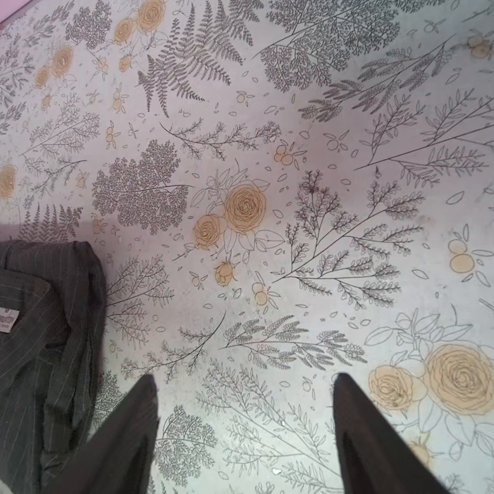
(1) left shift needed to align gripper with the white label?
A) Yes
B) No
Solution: A)
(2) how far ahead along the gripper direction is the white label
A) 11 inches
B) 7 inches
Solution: B)
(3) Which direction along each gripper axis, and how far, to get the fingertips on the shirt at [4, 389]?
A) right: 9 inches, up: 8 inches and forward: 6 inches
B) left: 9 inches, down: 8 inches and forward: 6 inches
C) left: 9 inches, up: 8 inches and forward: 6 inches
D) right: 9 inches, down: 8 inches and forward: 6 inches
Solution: B)
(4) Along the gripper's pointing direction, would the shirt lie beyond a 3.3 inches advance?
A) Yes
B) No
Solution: A)
